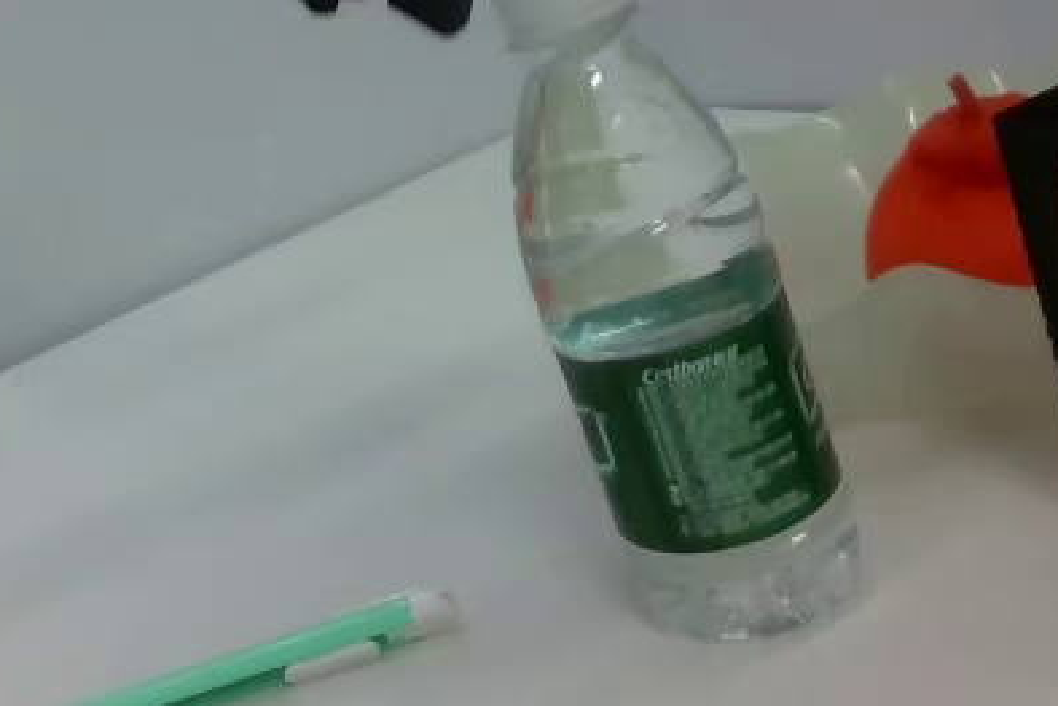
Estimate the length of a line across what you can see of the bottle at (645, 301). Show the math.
Real size ≈ 5.7 cm
Edges: (549, 333), (774, 259)
Size in pixels = sqrt((774 - 549)^2 + (333 - 259)^2) = 237 px
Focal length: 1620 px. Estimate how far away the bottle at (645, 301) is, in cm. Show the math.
Depth = focal length * real size / size in pixels = 1620 * 5.7 / 237 = 39.0 cm
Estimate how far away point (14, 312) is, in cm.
92.1
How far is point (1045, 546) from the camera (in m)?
0.409
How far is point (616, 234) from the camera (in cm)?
39.2
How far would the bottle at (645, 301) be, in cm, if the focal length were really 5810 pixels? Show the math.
Depth = focal length * real size / size in pixels = 5810 * 5.7 / 237 = 139.7 cm
